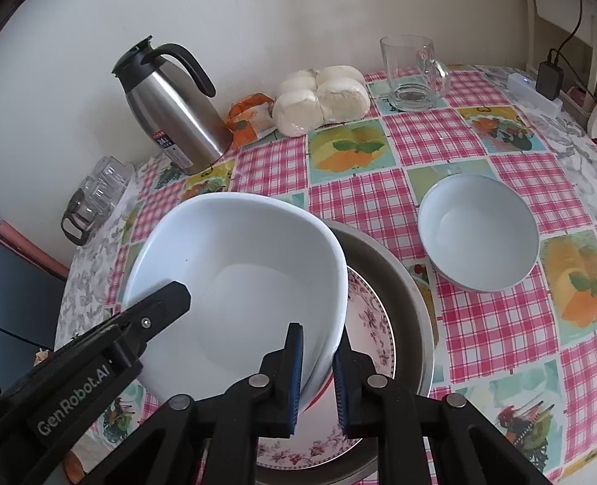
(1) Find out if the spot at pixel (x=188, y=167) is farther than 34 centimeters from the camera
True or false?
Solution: true
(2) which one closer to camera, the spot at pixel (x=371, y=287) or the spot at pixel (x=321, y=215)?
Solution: spot at pixel (x=371, y=287)
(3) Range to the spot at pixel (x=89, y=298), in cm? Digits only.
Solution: 43.2
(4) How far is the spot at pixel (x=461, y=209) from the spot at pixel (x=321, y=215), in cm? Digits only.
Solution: 15.7
